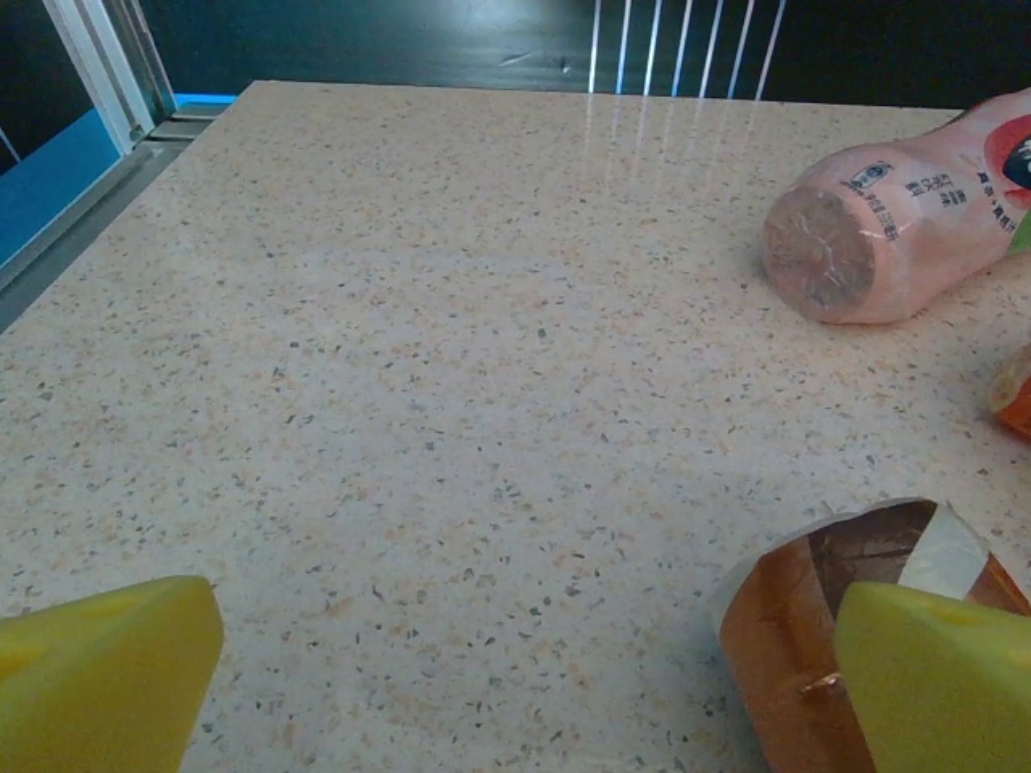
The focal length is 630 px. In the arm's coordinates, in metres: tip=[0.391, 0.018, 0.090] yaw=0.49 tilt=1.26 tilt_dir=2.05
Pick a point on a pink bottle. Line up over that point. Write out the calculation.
Pink bottle: at (881, 226)
Where the gripper would land: (516, 763)
Error right in the image ≈ 0.127 m
Error up in the image ≈ 0.155 m
Image right, in the arm's axes = (cos(yaw), sin(yaw)) = (cos(0.49), sin(0.49)) = (0.882, 0.471)
Image up, in the arm's axes = (-sin(yaw), cos(yaw)) = (-0.471, 0.882)
Move = error right × image right + error up × image up = 0.127 × (0.882, 0.471) + 0.155 × (-0.471, 0.882) = (0.039, 0.197) m
New position = tip + move = (0.391, 0.018) + (0.039, 0.197) = (0.430, 0.215) m
Distance to move = √(0.039² + 0.197²) = 0.201 m
Already lined up (within 0.02 m)? 0.201 ≥ 0.02, so no
